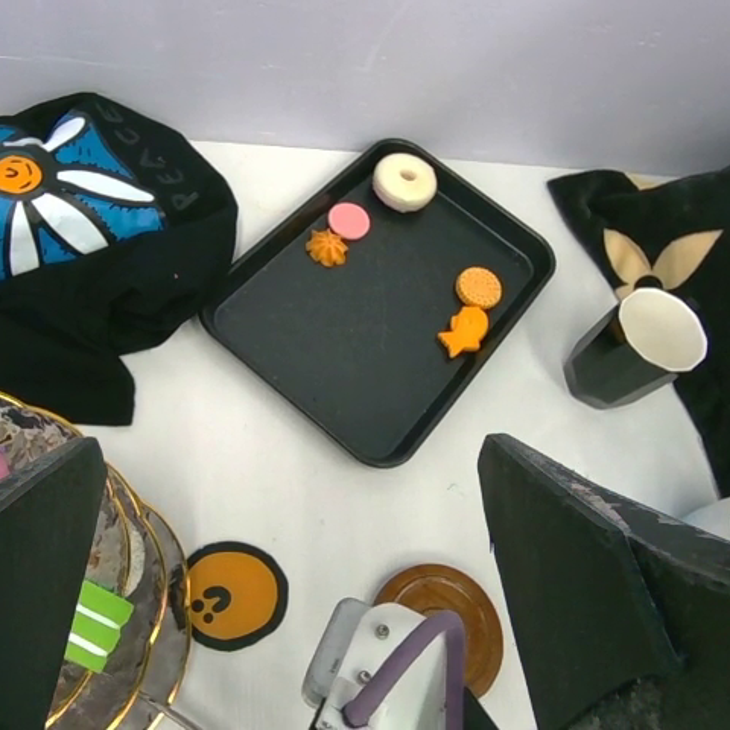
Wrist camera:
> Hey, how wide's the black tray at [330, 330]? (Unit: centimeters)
23.9 centimeters
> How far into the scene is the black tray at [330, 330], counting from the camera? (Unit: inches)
25.0 inches
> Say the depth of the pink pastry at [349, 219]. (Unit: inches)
27.2 inches
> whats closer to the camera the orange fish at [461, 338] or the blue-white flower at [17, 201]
the blue-white flower
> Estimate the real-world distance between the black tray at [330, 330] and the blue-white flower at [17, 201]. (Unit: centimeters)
29.6 centimeters
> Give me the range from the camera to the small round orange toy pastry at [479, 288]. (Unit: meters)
0.678 meters
